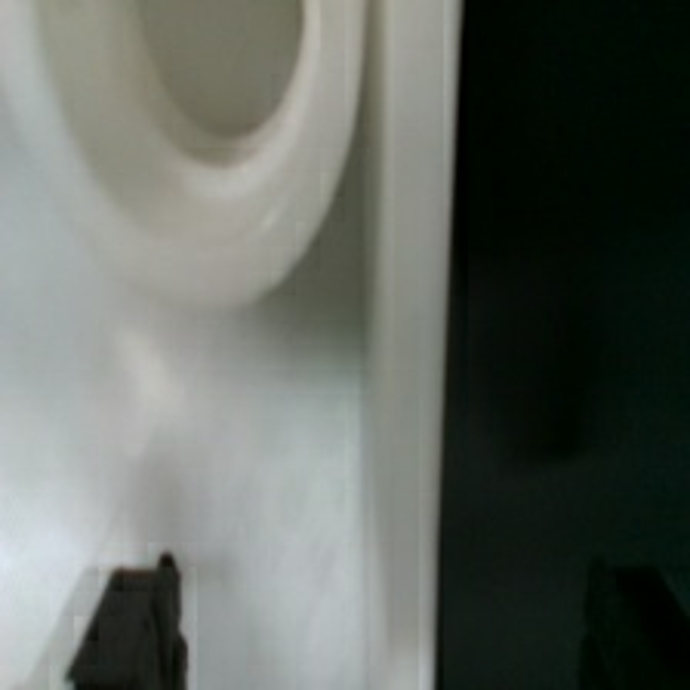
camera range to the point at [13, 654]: 0.111 meters
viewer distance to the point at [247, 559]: 0.110 meters
